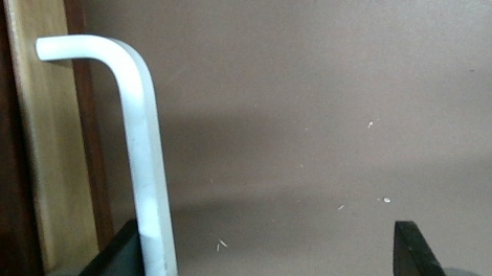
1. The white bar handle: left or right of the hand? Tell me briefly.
Left!
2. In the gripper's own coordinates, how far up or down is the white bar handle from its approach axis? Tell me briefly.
Estimate: 7.6 centimetres up.
